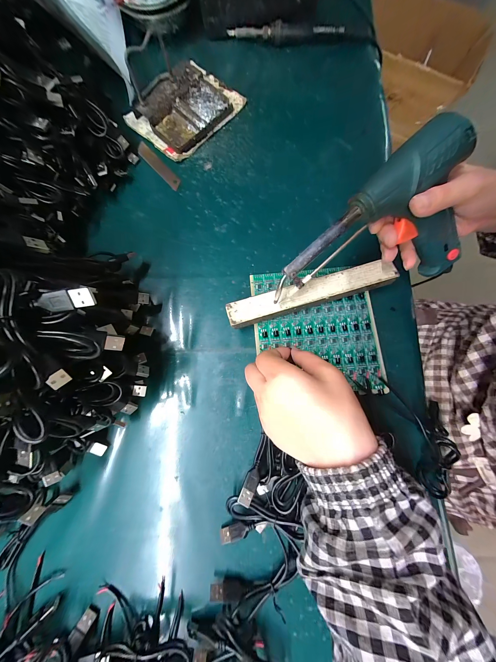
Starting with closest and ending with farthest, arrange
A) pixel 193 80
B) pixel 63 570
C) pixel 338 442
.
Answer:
pixel 338 442 < pixel 63 570 < pixel 193 80

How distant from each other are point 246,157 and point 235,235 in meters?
0.128

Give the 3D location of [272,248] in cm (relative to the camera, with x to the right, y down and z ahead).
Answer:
(3.2, -11.0, 28.8)

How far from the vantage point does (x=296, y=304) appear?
0.780 feet

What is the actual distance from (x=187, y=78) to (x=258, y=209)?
0.225 m

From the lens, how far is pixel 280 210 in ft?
0.975

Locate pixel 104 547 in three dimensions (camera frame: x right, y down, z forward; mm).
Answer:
(-151, 227, 225)

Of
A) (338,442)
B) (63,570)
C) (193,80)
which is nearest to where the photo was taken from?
(338,442)

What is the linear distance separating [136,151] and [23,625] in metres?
0.554

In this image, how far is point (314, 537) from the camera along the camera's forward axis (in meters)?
0.148

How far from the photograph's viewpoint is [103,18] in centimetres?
32.4

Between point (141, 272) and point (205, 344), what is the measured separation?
0.427ft

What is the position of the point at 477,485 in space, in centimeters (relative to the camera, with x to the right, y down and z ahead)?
(26.2, 17.6, 24.5)

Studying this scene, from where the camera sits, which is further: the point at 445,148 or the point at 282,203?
the point at 282,203

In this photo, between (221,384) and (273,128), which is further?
(273,128)

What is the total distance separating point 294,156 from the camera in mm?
315

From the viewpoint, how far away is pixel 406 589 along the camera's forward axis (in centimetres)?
12.1

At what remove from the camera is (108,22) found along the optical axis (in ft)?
1.071

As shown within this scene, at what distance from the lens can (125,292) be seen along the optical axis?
0.788 ft

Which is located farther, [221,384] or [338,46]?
[338,46]

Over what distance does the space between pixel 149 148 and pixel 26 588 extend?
0.544m

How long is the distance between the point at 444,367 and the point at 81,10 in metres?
0.715

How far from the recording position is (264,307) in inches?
9.38
